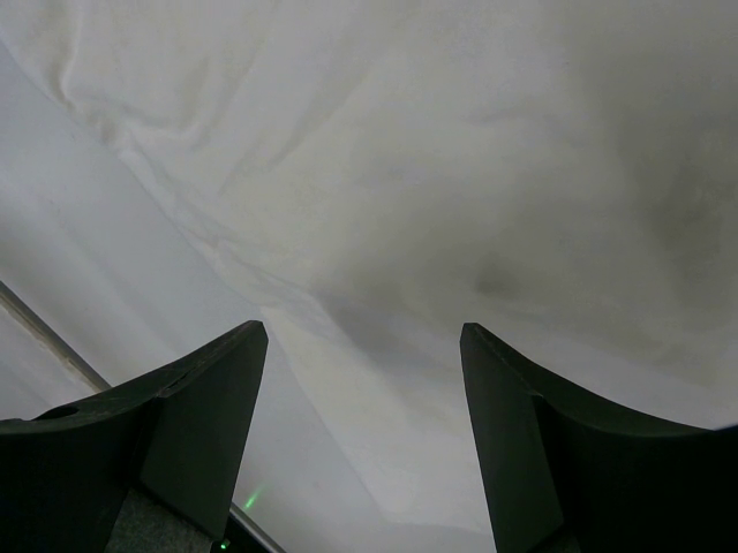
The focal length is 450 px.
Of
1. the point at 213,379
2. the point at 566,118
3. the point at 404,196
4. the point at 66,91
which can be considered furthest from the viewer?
the point at 66,91

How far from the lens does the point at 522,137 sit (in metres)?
0.14

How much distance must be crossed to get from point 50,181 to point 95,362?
0.15 meters

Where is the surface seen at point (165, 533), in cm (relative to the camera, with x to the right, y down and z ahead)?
(-3.9, 4.8, 8.3)

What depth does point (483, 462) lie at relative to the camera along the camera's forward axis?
0.12m

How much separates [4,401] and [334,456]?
367 millimetres

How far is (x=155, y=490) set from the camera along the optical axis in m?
0.08

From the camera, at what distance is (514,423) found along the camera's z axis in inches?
3.57

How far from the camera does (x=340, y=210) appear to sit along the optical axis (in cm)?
17.4

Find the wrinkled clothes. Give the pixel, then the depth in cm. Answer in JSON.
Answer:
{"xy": [461, 173], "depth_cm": 14.8}

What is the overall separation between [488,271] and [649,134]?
66 mm

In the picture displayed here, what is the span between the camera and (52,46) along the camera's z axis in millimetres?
184

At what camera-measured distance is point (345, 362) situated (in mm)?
226

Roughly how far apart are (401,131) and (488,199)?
0.119ft

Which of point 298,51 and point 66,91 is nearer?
point 298,51

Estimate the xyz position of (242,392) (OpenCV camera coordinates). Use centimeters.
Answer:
(-3.8, 3.3, 12.6)

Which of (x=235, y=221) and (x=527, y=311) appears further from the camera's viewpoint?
(x=235, y=221)

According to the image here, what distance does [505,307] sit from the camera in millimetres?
171
